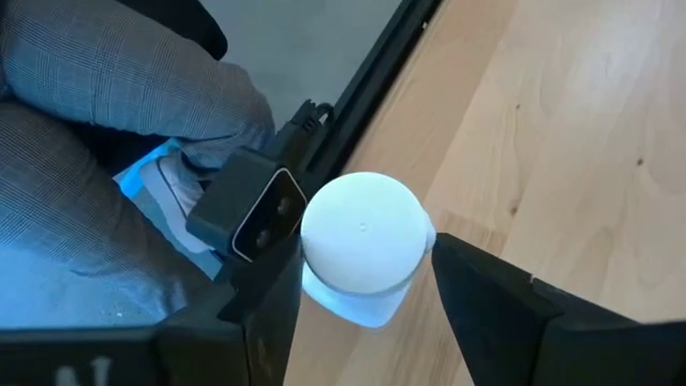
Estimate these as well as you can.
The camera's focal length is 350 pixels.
<question>Where is the white cap at x=368, y=234 left-right relative to the gripper fingers, and how far?</question>
<answer>Left by 2 millimeters</answer>
